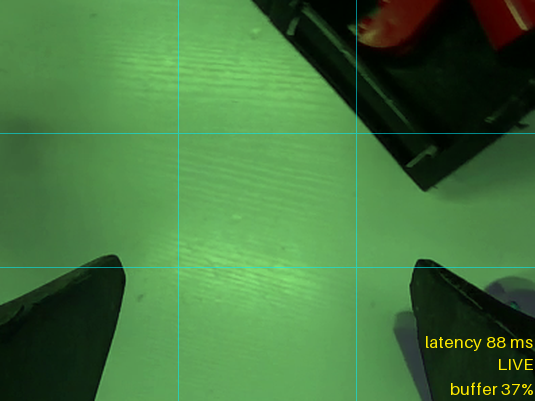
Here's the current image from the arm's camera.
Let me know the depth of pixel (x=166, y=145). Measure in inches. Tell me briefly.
That's 12.8 in.
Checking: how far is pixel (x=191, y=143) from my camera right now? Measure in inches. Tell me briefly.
About 12.6 in.
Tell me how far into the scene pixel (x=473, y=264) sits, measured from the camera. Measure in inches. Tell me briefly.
Approximately 10.9 in.
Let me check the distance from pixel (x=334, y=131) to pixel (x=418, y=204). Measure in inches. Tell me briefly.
2.4 in
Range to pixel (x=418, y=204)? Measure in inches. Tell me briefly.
About 11.2 in.
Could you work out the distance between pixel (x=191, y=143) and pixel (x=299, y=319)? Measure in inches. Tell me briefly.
Roughly 4.8 in in a straight line.
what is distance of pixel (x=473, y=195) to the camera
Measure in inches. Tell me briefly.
It's 10.8 in away.
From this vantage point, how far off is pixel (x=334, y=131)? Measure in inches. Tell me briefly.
That's 11.6 in.
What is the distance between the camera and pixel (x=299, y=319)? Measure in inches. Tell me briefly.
Close to 12.1 in.
